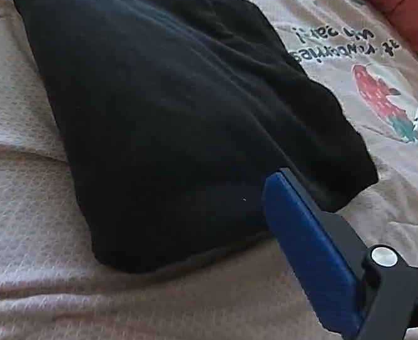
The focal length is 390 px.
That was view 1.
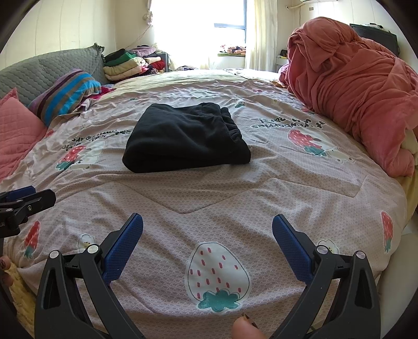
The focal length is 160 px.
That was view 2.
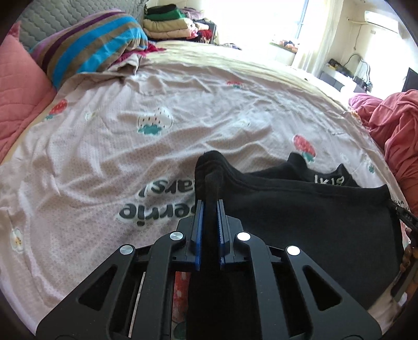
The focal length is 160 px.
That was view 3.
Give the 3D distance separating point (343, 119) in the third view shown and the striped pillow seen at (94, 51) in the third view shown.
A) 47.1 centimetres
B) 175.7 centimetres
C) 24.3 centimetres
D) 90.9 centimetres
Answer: D
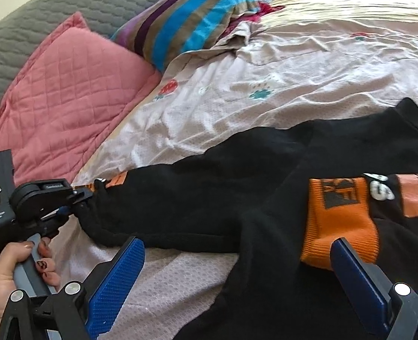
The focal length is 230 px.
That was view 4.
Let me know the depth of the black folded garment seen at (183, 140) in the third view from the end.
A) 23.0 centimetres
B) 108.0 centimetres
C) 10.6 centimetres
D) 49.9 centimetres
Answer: A
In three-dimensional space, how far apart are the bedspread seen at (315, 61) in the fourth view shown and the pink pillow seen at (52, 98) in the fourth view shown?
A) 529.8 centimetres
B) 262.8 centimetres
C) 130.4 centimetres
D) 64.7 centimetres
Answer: D
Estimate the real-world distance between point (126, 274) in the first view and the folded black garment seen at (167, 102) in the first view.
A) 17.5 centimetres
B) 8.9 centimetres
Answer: B
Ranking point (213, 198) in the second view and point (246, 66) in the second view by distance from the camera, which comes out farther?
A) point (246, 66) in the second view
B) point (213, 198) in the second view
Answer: A
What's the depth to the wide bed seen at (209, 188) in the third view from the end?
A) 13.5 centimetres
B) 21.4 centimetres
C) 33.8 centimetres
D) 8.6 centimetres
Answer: B
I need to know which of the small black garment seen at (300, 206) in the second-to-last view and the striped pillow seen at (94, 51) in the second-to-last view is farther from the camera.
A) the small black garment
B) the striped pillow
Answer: B
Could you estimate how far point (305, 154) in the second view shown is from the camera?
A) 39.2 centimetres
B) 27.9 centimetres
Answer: B
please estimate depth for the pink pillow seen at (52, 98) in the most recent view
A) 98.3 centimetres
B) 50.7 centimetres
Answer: B
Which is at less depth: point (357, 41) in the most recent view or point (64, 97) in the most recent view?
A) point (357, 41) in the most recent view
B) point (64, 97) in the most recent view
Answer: A
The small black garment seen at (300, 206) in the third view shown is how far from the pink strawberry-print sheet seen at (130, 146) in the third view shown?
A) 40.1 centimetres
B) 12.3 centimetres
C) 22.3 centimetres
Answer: C
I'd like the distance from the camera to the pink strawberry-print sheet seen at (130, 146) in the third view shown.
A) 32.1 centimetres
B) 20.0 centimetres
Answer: B
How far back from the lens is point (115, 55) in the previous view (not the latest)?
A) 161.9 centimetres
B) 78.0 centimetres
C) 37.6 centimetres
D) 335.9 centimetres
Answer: C
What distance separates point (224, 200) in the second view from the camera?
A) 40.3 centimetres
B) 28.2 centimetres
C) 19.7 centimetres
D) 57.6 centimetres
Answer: C
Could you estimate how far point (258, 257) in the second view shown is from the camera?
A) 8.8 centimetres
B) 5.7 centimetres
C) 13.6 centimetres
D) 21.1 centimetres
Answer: C
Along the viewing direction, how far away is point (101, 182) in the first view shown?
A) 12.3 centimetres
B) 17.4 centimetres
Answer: B
